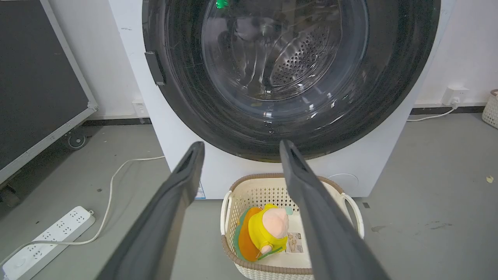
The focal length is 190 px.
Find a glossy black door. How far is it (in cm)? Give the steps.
Position in the image: (183, 97)
Edges: (154, 81), (419, 81)
Size in the image = 419 - 154 = 265 px
True size ≈ 48.6 cm
Distance from the camera = focal length × true size / size in the image = 190 × 48.6 / 265 = 34.8 cm
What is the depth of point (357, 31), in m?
0.346
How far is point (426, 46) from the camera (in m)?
0.294
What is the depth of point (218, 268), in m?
0.487
